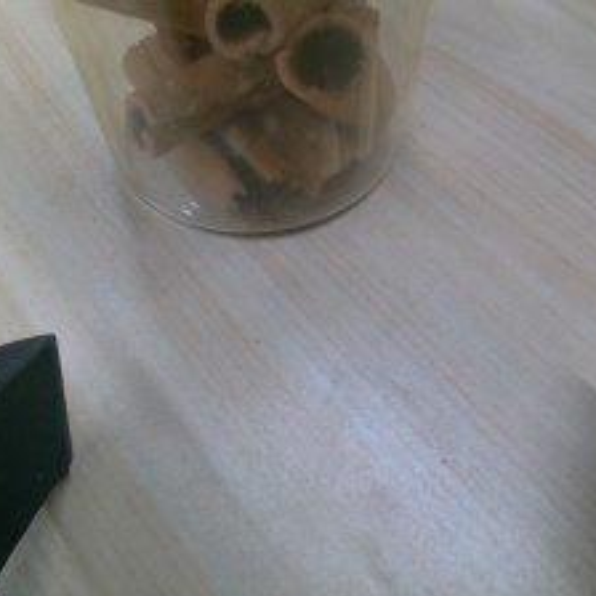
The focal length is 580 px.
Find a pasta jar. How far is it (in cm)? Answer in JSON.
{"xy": [251, 91], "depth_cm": 9.2}
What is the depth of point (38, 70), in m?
0.14
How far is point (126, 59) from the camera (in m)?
0.09
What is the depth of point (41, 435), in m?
0.07
